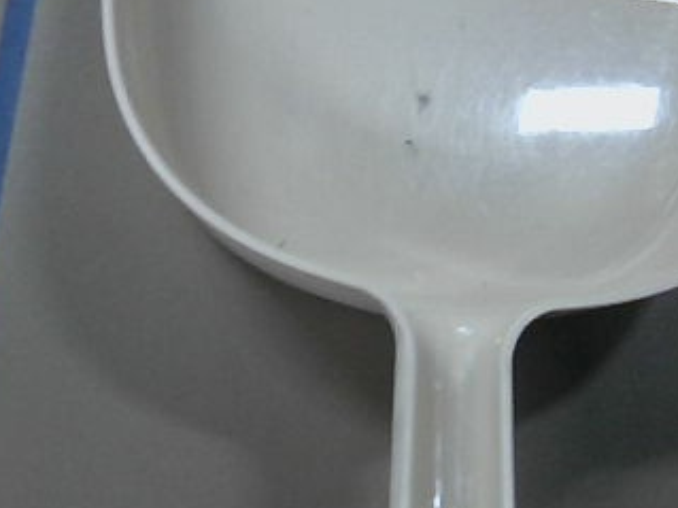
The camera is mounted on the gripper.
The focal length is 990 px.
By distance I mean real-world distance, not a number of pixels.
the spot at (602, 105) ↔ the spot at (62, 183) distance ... 18.6 cm
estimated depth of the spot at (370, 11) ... 35.1 cm
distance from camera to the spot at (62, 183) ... 32.2 cm
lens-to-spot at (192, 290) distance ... 31.8 cm
